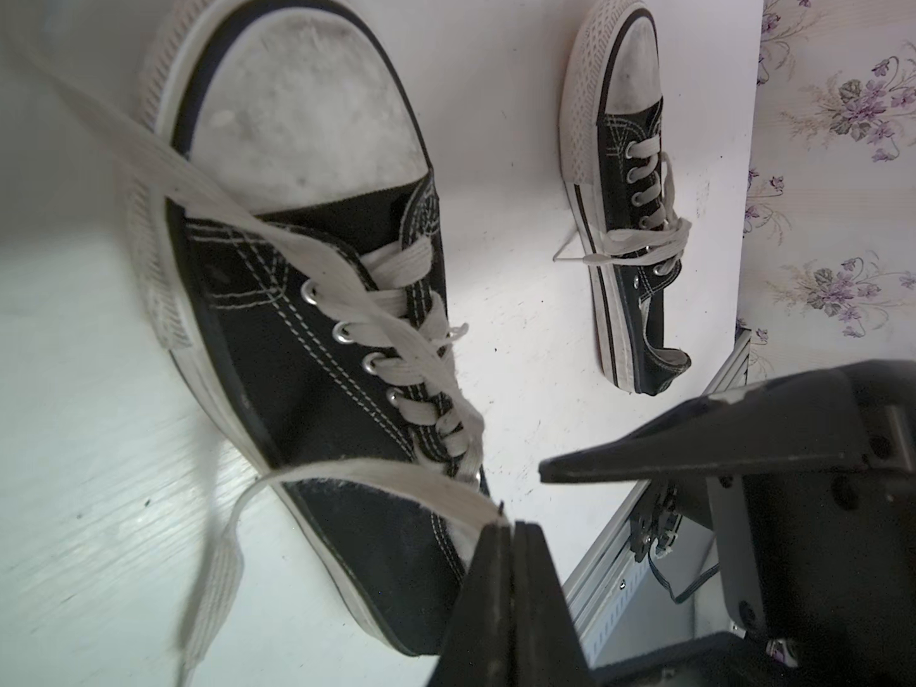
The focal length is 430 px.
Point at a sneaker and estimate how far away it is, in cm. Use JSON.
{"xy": [632, 232], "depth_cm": 25.6}
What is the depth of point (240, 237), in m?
0.110
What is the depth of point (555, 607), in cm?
6.8
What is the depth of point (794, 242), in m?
0.636
